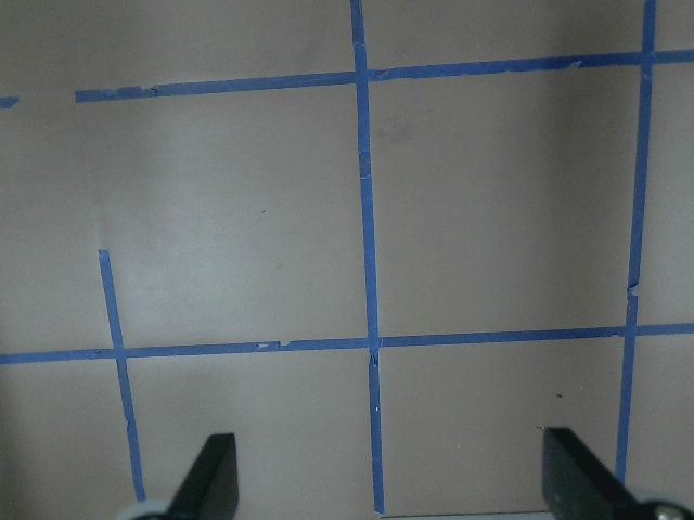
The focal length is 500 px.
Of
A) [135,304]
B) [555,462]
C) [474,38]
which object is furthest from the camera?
[135,304]

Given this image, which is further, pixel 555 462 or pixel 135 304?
pixel 135 304

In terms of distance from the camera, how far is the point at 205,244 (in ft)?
1.515

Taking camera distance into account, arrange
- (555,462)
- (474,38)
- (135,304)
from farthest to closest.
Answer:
(135,304) → (474,38) → (555,462)

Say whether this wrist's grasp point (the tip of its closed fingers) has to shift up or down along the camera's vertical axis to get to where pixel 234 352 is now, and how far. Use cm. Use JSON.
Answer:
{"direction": "down", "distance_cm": 3.1}

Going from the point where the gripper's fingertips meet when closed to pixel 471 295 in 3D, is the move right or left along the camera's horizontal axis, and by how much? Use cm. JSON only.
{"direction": "right", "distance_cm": 10.0}

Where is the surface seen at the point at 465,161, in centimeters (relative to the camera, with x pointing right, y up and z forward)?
(10.1, 8.5, 43.7)

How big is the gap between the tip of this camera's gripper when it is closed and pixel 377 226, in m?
0.305

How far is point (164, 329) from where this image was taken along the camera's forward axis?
1.576 ft

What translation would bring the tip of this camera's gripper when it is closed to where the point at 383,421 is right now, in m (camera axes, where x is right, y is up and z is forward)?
(0.021, -0.100, 0.332)

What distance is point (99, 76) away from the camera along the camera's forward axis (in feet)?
1.424

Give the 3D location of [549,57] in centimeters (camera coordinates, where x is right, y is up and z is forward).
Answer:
(16.5, 16.7, 41.6)

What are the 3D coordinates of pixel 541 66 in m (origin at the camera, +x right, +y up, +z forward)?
(0.160, 0.161, 0.418)

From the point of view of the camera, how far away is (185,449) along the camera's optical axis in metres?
0.507

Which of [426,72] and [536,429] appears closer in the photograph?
[426,72]

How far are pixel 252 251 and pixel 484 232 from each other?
0.210 meters

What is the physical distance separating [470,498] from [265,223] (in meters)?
0.341

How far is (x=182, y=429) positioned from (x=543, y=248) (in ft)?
1.271

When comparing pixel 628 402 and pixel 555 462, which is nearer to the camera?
pixel 555 462

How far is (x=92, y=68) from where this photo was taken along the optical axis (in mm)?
433

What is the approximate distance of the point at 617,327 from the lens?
46.3 centimetres

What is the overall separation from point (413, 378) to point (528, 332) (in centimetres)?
11.5

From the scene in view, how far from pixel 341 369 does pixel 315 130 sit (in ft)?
0.732

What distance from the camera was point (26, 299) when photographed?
0.480m

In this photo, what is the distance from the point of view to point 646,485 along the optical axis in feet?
1.626

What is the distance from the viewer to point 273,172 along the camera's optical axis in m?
0.446

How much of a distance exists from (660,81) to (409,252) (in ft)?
0.827
